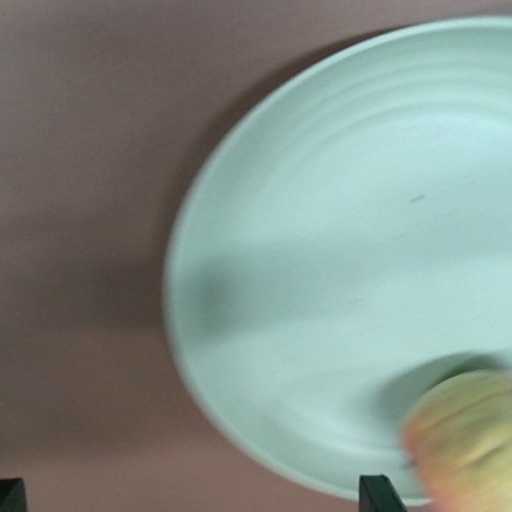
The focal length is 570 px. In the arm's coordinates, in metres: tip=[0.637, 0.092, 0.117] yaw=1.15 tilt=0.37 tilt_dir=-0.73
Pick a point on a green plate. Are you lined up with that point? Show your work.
Green plate: pixel (373, 236)
Spot straight below the gripper: (231, 304)
Error right in the image ≈ 0.061 m
Error up in the image ≈ 0.034 m
Image right, in the arm's axes = (cos(yaw), sin(yaw)) = (cos(1.15), sin(1.15)) = (0.408, 0.913)
Image up, in the arm's axes = (-sin(yaw), cos(yaw)) = (-0.913, 0.408)
Move = error right · image right + error up · image up = 0.061 · (0.408, 0.913) + 0.034 · (-0.913, 0.408) = (-0.006, 0.070) m
New position = tip + move = (0.637, 0.092) + (-0.006, 0.070) = (0.631, 0.162) m
Distance to move = √((-0.006)² + 0.070²) = 0.070 m
Lined up (within 0.02 m)? 0.070 ≥ 0.02, so no
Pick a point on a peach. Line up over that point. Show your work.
Peach: pixel (499, 461)
Spot straight below the gripper: (231, 304)
Error right in the image ≈ 0.114 m
Error up in the image ≈ -0.042 m
Image right, in the arm's axes = (cos(yaw), sin(yaw)) = (cos(1.15), sin(1.15)) = (0.408, 0.913)
Image up, in the arm's axes = (-sin(yaw), cos(yaw)) = (-0.913, 0.408)
Move = error right · image right + error up · image up = 0.114 · (0.408, 0.913) + (-0.042) · (-0.913, 0.408) = (0.085, 0.087) m
New position = tip + move = (0.637, 0.092) + (0.085, 0.087) = (0.722, 0.179) m
Distance to move = √(0.085² + 0.087²) = 0.122 m
Already lined up (within 0.02 m)? 0.122 ≥ 0.02, so no
